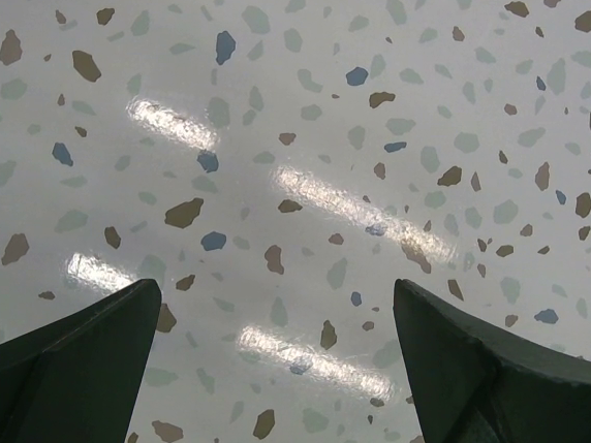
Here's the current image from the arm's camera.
[request] I want to know how far the surface at 558,256 is from the camera. Give it in mm. No need to be exact. Digits only.
[reply] 296
[request] I want to know how far the surface at 459,48 is from the camera. Give it in mm. No need to be exact. Digits only.
[reply] 282
[request] I want to know how far the surface at 299,102 is from the camera. Give it in mm. No need to be exact. Digits only.
[reply] 264
[request] I want to know how far the surface at 216,144 is from the camera. Give it in mm. No need to be exact. Digits only.
[reply] 256
[request] I want to know how far the surface at 521,71 is from the camera. Give it in mm. No need to be exact. Digits only.
[reply] 290
[request] I want to know how far the surface at 187,291 is from the camera. Give it in mm. No need to be exact. Digits only.
[reply] 254
[request] Could you tell me how far apart the surface at 558,256 and the surface at 299,102 really are (mm)? No need to be exact. Digits only.
[reply] 221
